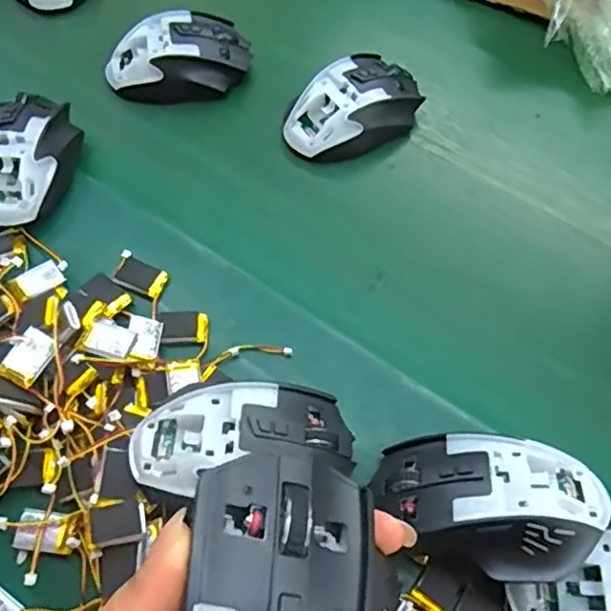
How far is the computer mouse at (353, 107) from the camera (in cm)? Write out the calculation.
Edge pixels: (283, 138), (413, 77)
Real span ≈ 11.3 cm
Span in pixels = √((413 - 283)² + (138 - 77)²) = 144 px
Focal length ≈ 610 px
Depth = focal length · real span / span in pixels = 610 · 11.3 / 144 = 47.9 cm
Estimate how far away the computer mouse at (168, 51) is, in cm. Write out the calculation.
Edge pixels: (109, 57), (252, 57)
Real span ≈ 11.7 cm
Span in pixels = 252 - 109 = 143 px
Depth = focal length · real span / span in pixels = 610 · 11.7 / 143 = 49.9 cm
